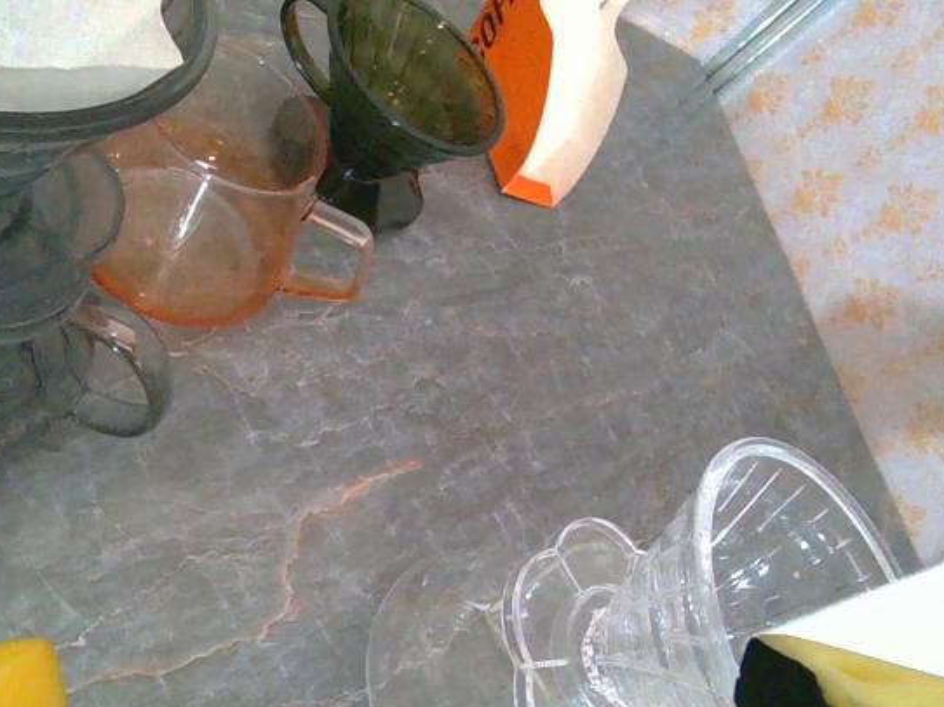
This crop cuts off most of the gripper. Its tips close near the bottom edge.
Q: To get the tool pointing straight at the dripper at [584, 678], which way do I go and by how much, in cm?
A: Right 6.1 cm / down 9.9 cm
Q: How far must the jaws travel forward to reach the level of the dripper at [584, 678], in cm?
A: Around 9.4 cm
